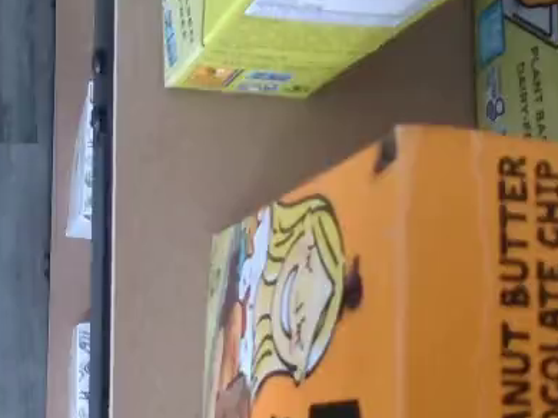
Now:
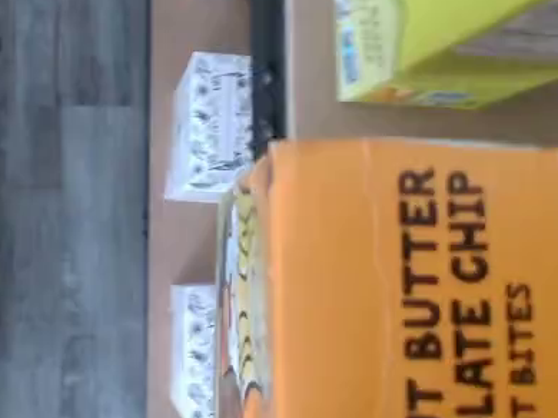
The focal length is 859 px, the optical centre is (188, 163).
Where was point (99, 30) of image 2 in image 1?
[3, 67]
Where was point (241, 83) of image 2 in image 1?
hidden
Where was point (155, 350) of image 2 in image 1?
[54, 396]
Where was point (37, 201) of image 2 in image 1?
out of view
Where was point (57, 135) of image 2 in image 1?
out of view
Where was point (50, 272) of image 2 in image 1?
out of view
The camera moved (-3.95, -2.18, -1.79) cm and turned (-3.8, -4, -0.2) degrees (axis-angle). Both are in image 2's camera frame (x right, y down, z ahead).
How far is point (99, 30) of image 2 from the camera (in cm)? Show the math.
Same point in image 1: (3, 67)
Lens distortion: small
With the camera's turn undone = (3, 67) rotated by (3.8, 4, 0.2) degrees = (64, 10)
Parallax in x = 64 - 99 = -35 px
Pixels from centre = 64 - 188 = -124 px
Depth = (focal length * move right - pixels from centre * move ahead) / parallax = (859 * (-3.95) - (-124) * (-1.79)) / (-35) = (-3393.05 - 221.96) / (-35) = -3615.01 / (-35) = 103.3 cm
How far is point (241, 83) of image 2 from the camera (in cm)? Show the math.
Same point in image 1: hidden, so can't triangulate
Depth ~ 76.8 cm
